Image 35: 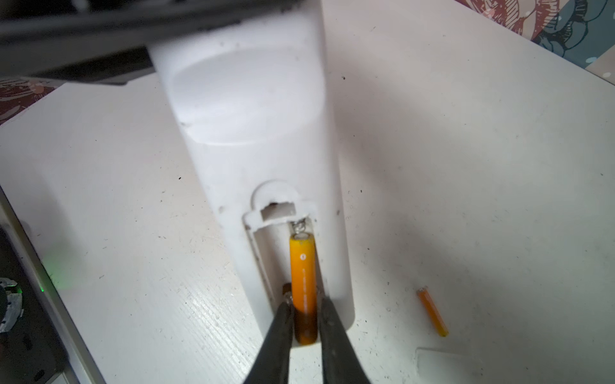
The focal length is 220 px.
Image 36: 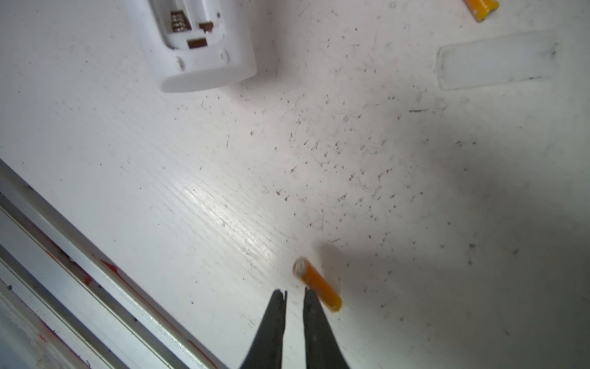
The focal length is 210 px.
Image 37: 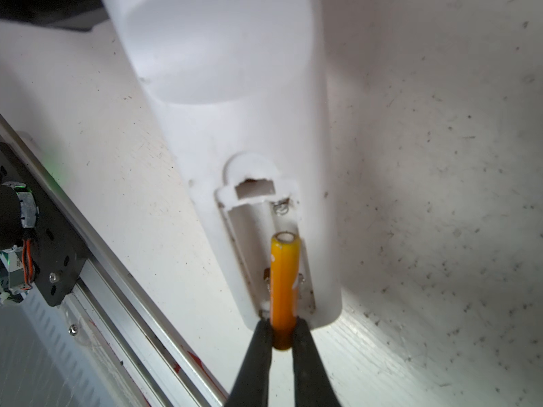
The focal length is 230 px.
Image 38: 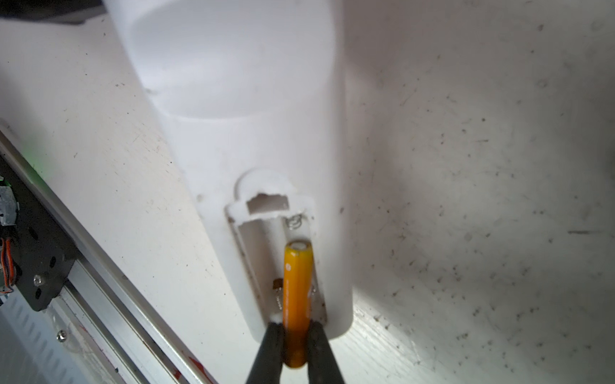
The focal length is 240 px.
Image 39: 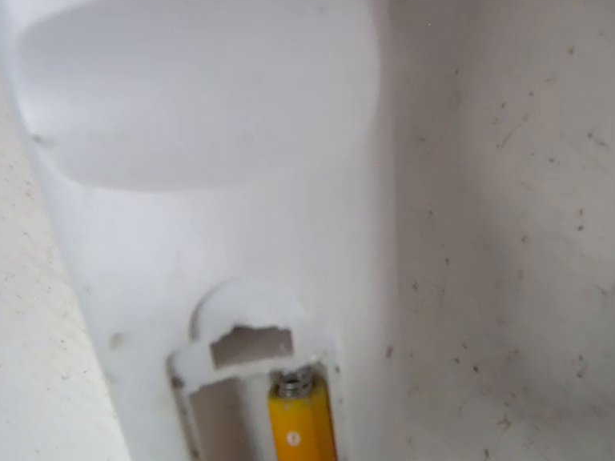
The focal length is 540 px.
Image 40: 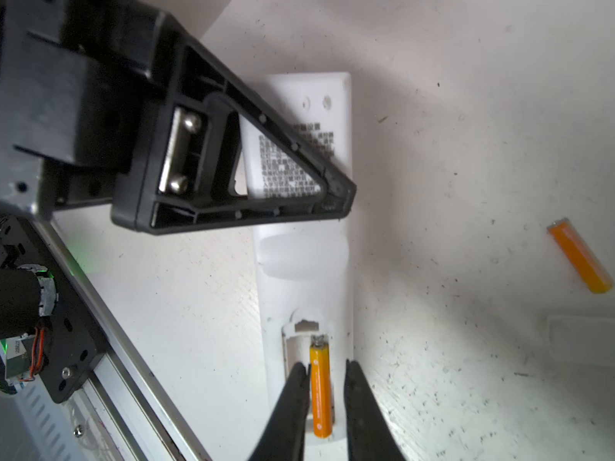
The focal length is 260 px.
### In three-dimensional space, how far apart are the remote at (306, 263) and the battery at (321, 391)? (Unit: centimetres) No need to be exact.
6

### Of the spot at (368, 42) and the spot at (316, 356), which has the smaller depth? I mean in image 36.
spot at (316, 356)

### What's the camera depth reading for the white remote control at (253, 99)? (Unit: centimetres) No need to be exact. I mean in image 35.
6

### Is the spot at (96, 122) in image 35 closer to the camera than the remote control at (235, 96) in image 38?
No

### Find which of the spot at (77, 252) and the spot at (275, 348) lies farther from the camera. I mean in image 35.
spot at (77, 252)

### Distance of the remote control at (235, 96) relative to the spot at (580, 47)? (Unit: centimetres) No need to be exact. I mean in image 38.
16

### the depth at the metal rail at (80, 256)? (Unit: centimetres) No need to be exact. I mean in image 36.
15

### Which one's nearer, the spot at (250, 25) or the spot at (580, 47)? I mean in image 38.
spot at (250, 25)

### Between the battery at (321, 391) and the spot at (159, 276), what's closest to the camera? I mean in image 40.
battery at (321, 391)

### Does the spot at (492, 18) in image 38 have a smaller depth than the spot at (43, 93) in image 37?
Yes

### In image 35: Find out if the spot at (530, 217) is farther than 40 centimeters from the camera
No

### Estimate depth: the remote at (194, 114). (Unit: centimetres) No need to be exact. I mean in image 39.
7

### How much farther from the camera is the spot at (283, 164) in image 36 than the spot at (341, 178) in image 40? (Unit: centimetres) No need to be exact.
3

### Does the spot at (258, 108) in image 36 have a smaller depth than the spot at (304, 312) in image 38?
No

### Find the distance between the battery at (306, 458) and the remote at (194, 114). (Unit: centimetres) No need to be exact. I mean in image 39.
5

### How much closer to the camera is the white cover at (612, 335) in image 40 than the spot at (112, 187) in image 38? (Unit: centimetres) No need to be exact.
5

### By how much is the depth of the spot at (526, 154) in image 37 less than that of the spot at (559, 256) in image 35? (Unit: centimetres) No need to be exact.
14

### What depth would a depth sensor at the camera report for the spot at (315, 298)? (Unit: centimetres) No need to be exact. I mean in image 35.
9

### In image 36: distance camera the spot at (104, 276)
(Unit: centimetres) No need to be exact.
15

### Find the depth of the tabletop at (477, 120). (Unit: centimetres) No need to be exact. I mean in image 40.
18

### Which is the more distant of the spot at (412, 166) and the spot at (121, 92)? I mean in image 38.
spot at (121, 92)

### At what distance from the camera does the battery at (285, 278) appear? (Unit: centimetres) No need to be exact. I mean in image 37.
8

